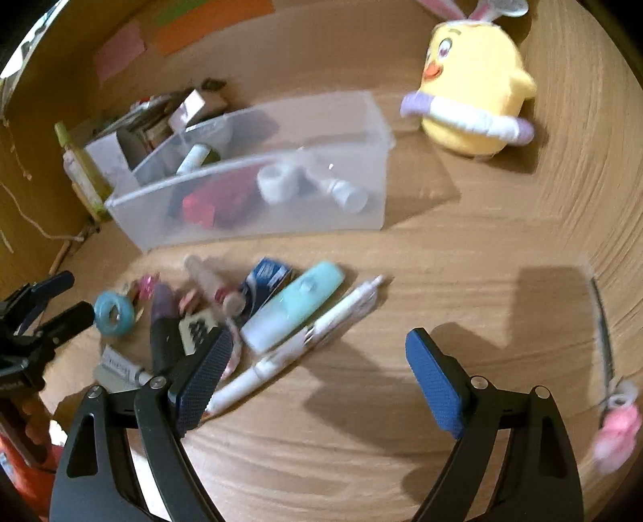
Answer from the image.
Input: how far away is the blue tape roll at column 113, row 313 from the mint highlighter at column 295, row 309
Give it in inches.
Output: 6.8 inches
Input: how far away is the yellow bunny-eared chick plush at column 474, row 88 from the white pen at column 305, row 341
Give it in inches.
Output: 10.4 inches
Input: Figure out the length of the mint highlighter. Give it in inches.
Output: 3.0 inches
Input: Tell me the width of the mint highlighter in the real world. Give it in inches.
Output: 1.0 inches
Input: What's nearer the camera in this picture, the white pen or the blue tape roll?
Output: the white pen
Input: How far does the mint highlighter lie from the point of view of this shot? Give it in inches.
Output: 5.7 inches
